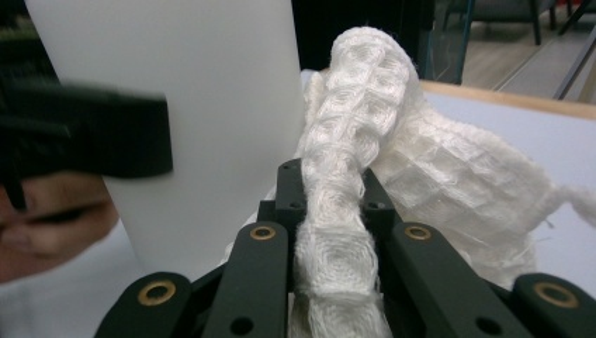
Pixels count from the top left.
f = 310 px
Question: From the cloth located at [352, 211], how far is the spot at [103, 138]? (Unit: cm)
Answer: roughly 7.0cm

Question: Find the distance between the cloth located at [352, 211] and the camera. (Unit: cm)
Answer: I'd estimate 7.7cm.

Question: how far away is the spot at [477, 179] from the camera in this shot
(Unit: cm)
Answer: Roughly 9.7cm from the viewpoint.

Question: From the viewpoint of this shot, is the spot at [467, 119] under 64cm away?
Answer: yes

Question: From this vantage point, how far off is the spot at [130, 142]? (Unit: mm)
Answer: The depth is 86mm.

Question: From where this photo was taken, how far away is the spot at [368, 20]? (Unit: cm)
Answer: Looks like 133.1cm.

